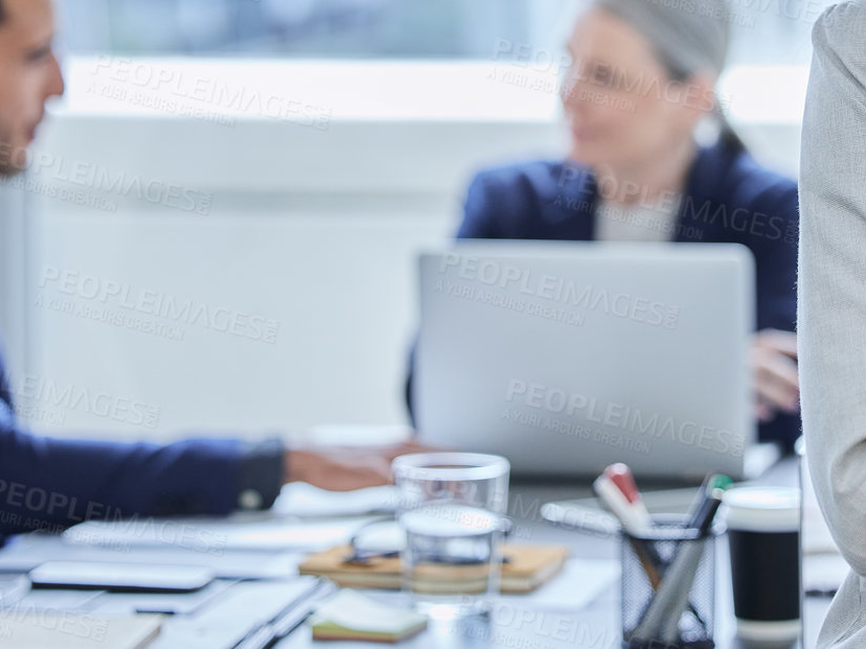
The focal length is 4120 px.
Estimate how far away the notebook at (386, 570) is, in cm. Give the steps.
Edge pixels: (298, 567), (563, 567)
Physical size parallel to the image plane ≈ 16.8 cm
Size in the image = 563 - 298 = 265 px
Depth = focal length · physical size / size in the image = 4120 · 16.8 / 265 = 261.2 cm
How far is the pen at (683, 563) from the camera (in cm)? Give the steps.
Edge pixels: (731, 479), (645, 648)
Physical size parallel to the image plane ≈ 11.4 cm
Size in the image = √((731 - 645)² + (648 - 479)²) = 190 px
Depth = focal length · physical size / size in the image = 4120 · 11.4 / 190 = 247.2 cm
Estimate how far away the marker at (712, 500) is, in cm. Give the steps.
Edge pixels: (729, 476), (699, 535)
Physical size parallel to the image plane ≈ 4.0 cm
Size in the image = √((729 - 699)² + (535 - 476)²) = 66 px
Depth = focal length · physical size / size in the image = 4120 · 4.0 / 66 = 249.7 cm
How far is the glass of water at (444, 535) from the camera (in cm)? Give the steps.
Edge pixels: (450, 452), (450, 619)
Physical size parallel to the image plane ≈ 10.4 cm
Size in the image = 619 - 452 = 167 px
Depth = focal length · physical size / size in the image = 4120 · 10.4 / 167 = 256.6 cm
